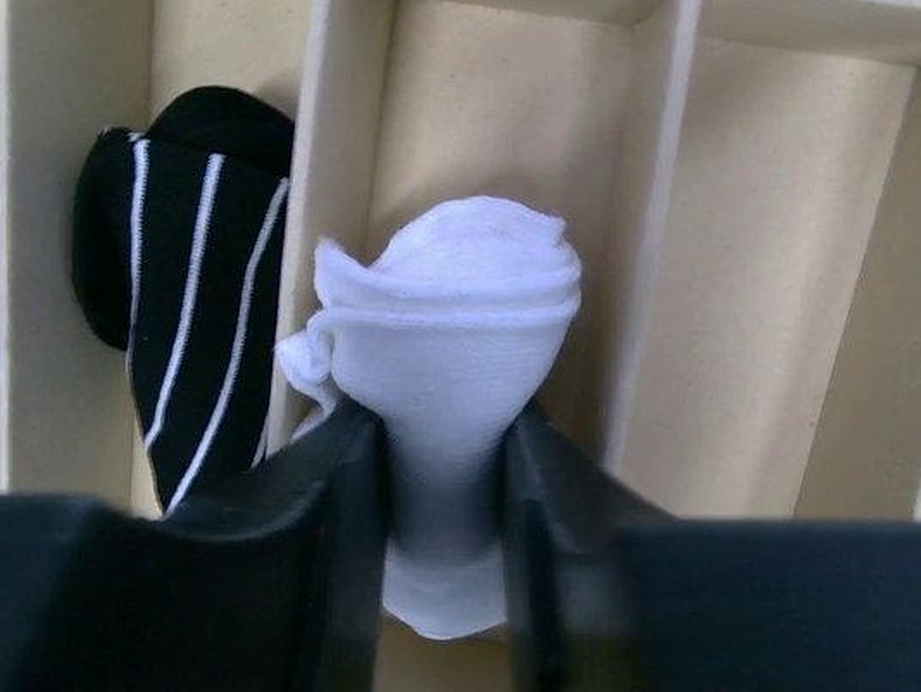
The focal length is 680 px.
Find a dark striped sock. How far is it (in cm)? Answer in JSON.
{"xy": [180, 202], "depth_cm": 12.9}
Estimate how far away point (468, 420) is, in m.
0.116
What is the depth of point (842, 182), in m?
0.149
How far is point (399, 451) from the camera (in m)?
0.120
